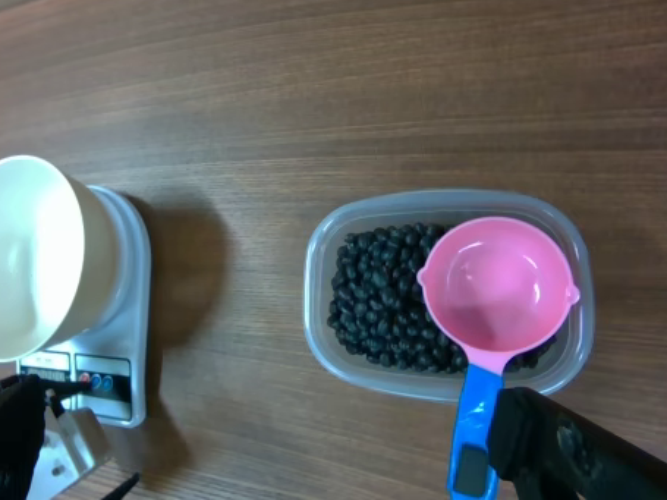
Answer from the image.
To be in line with the pink scoop at (499,283), the fingertips should slide 13.0 centimeters right.
The three-part move needed to put the fingertips on the blue handle at (474,427) is 10.5 centimeters right, 12.6 centimeters down and 11.5 centimeters forward.
The approach-axis offset between the TCP and the white bowl at (9,258) is 32.1 centimeters.
The approach-axis offset between the TCP and the pink scoop at (499,283) is 16.9 centimeters.
The separation between the fingertips and the white scale at (115,357) measures 36.6 centimeters.
